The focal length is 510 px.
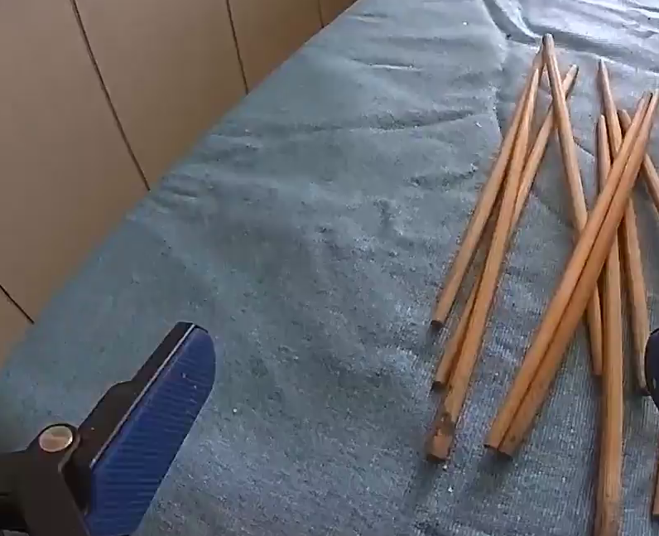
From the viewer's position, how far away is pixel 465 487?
0.513 feet

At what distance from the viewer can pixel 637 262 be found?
19.2 cm

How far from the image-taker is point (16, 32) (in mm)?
643

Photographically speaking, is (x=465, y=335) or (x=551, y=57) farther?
(x=551, y=57)

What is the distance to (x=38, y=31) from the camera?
67.9 centimetres

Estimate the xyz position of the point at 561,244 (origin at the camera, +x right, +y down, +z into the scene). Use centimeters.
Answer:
(10.4, -0.8, 21.2)

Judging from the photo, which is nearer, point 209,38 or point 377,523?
point 377,523

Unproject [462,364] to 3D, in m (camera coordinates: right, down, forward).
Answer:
(0.047, 0.036, 0.179)

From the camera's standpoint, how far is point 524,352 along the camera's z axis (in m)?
0.184

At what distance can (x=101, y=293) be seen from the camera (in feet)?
0.745

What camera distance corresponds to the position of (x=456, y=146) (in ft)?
0.851

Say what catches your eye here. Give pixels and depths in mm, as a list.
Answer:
- table [287, 223]: 239 mm

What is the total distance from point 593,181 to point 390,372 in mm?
146

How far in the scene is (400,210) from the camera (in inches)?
9.29

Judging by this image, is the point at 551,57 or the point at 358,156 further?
the point at 551,57

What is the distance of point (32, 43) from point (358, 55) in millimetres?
665

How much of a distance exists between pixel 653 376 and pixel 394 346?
108 millimetres

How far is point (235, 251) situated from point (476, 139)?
141mm
